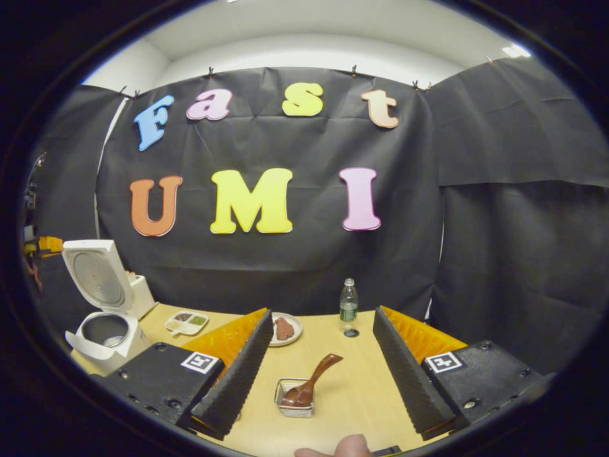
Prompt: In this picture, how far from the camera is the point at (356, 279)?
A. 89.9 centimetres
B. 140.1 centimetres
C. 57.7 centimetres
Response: A

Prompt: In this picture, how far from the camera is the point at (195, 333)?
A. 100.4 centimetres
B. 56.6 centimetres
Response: B

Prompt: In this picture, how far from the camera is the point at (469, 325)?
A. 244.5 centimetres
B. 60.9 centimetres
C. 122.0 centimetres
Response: B

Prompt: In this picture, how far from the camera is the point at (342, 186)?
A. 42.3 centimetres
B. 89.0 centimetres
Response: B

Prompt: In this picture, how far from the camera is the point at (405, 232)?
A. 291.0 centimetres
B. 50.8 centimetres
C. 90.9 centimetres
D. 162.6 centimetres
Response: C

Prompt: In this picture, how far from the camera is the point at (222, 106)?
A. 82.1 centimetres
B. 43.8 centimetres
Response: A

